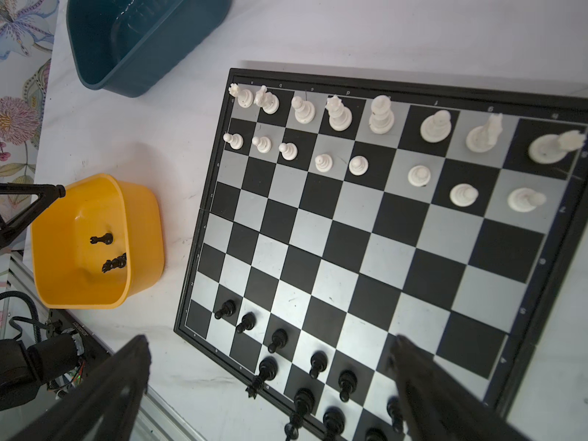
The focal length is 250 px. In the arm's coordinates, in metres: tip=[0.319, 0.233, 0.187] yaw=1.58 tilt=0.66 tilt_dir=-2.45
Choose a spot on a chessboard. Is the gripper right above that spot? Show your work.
Chessboard: pixel (336, 258)
Going straight down, the gripper lands at: (337, 270)
Offset right in the image ~ -0.001 m
Offset up in the image ~ 0.011 m
Image right, in the arm's axes = (cos(yaw), sin(yaw)) = (cos(1.58), sin(1.58)) = (-0.009, 1.000)
Image up, in the arm's axes = (-sin(yaw), cos(yaw)) = (-1.000, -0.009)
Move = offset right * image right + offset up * image up = -0.001 * (-0.009, 1.000) + 0.011 * (-1.000, -0.009) = (-0.011, -0.001) m
Target = tip + move = (0.319, 0.233) + (-0.011, -0.001) = (0.308, 0.232) m
Distance to move = sqrt((-0.011)**2 + (-0.001)**2) = 0.011 m
Lined up (within 0.02 m)? 0.011 < 0.02, so yes
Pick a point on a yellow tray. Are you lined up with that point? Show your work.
Yellow tray: pixel (103, 205)
Going straight down, the gripper lands at: (337, 270)
Offset right in the image ~ -0.391 m
Offset up in the image ~ 0.065 m
Image right, in the arm's axes = (cos(yaw), sin(yaw)) = (cos(1.58), sin(1.58)) = (-0.009, 1.000)
Image up, in the arm's axes = (-sin(yaw), cos(yaw)) = (-1.000, -0.009)
Move = offset right * image right + offset up * image up = -0.391 * (-0.009, 1.000) + 0.065 * (-1.000, -0.009) = (-0.061, -0.392) m
Target = tip + move = (0.319, 0.233) + (-0.061, -0.392) = (0.258, -0.159) m
Distance to move = sqrt((-0.061)**2 + (-0.392)**2) = 0.397 m
Lined up (within 0.02 m)? 0.397 >= 0.02, so no
